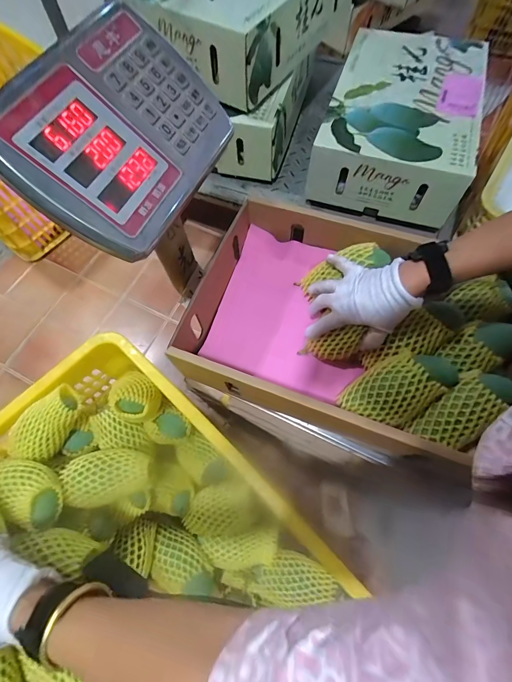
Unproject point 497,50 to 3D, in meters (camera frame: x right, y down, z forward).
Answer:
(0.832, -0.999, 1.085)

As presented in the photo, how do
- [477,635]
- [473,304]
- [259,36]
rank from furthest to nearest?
[259,36]
[473,304]
[477,635]

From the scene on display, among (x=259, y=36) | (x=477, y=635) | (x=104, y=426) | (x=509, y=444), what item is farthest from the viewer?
(x=259, y=36)

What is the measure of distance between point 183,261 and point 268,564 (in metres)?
0.495

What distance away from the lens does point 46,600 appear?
27.0cm

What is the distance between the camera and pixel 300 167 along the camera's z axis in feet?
2.476

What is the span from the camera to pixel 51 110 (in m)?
0.284

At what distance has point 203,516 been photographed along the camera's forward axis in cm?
47.4

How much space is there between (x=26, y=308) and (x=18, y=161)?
743 mm

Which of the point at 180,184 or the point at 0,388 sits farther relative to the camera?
the point at 0,388

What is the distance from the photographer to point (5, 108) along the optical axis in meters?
0.267

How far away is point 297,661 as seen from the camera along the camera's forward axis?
0.167 metres

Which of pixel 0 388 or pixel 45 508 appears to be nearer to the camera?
pixel 45 508

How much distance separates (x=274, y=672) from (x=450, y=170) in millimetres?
676

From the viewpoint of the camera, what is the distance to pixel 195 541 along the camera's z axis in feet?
1.643

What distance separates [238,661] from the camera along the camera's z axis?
18.7cm

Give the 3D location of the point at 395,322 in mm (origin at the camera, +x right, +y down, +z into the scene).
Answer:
(177, -24, 401)

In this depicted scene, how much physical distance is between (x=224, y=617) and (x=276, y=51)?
0.828m

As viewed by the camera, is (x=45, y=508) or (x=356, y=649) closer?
(x=356, y=649)

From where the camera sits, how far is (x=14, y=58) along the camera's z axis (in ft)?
2.877

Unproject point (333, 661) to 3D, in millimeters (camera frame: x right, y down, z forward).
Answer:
(39, 163, 160)

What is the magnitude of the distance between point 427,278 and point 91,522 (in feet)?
1.753

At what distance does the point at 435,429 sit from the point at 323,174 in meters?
0.507
